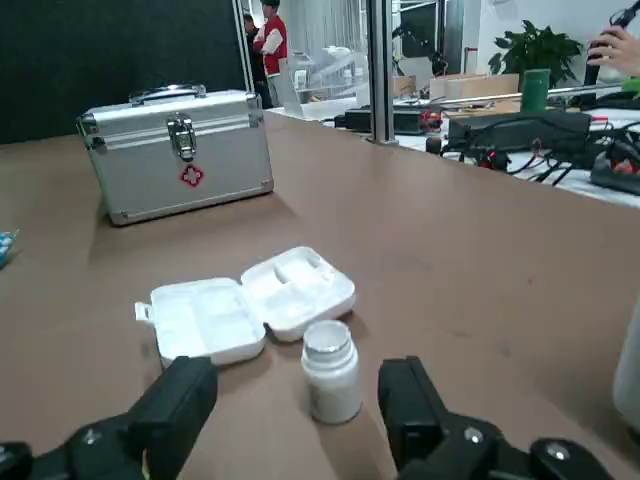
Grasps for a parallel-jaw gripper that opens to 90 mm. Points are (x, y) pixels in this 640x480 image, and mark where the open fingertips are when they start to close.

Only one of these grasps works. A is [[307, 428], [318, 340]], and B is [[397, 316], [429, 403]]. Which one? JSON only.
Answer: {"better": "A", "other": "misses"}

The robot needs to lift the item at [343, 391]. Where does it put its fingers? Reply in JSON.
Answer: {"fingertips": [[287, 383], [376, 373]]}

